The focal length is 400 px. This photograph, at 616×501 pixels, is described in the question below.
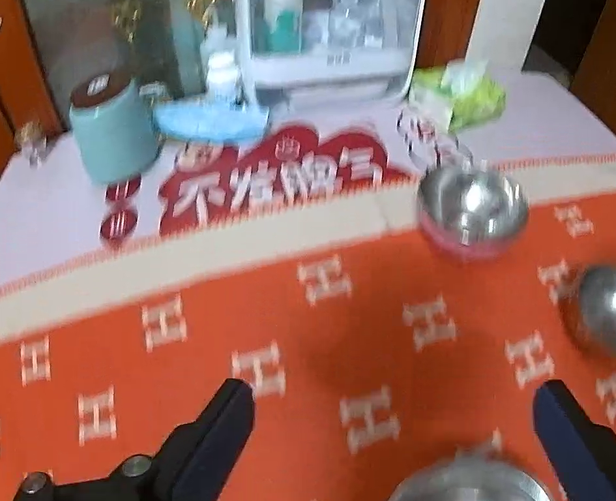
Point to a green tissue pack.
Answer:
[461,94]

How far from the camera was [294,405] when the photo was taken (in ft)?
1.103

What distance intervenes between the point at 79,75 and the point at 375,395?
27.68 inches

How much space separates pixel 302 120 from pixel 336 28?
150 millimetres

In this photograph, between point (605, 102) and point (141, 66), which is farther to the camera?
point (605, 102)

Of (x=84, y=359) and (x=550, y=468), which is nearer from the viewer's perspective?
(x=550, y=468)

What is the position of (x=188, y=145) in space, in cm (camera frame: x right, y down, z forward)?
(-18.3, -15.5, 56.9)

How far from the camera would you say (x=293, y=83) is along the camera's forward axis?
52.6cm

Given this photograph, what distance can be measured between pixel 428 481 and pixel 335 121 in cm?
50.4

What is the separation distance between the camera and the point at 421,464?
0.296 metres

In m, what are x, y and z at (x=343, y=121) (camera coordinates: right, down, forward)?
(0.049, -0.198, 0.590)

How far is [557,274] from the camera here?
0.404m

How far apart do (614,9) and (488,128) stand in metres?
1.853

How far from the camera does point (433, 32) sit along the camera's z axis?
64.1 centimetres

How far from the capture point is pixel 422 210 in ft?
1.282

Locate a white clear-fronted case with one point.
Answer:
(334, 12)

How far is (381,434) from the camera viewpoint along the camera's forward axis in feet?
1.036

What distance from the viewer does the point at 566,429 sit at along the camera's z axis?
0.076 meters

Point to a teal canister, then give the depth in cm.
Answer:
(112, 133), 46.6 cm

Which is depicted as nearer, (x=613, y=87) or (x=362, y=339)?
(x=362, y=339)

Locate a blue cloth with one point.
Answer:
(210, 120)
